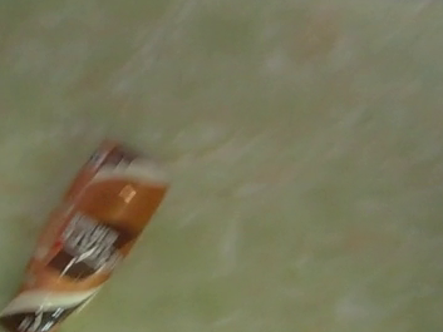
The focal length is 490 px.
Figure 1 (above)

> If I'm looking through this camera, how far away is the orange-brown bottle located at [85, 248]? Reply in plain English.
296 mm or so.
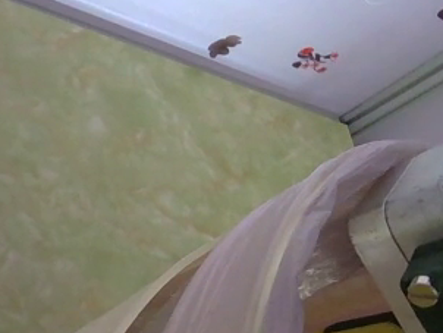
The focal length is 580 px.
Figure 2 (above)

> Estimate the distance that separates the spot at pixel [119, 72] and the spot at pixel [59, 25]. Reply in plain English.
75 mm
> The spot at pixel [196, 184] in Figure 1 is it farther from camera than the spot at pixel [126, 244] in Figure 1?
Yes.
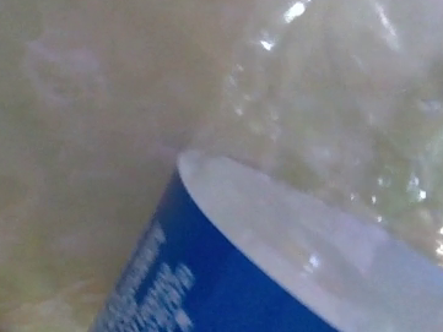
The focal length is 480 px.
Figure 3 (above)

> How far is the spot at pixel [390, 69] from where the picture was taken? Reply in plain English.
Somewhere near 80 mm.
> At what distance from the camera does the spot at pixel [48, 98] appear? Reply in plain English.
The spot at pixel [48, 98] sits about 76 mm away.
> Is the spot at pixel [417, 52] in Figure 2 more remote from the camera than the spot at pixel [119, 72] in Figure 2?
Yes.
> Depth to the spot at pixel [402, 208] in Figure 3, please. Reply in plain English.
88 mm or so.
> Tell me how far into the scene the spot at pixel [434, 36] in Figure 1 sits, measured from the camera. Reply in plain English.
500 mm, roughly.
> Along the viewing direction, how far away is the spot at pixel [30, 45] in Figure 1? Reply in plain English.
It's 414 mm away.
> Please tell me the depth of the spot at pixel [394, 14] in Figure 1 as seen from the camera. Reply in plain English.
Estimated at 503 mm.
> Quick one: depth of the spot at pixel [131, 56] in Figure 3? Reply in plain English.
It's 76 mm away.
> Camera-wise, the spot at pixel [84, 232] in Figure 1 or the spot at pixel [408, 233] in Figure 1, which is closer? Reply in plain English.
The spot at pixel [84, 232] in Figure 1 is in front.
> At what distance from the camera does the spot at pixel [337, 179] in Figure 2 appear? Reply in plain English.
The camera is 130 mm from the spot at pixel [337, 179] in Figure 2.
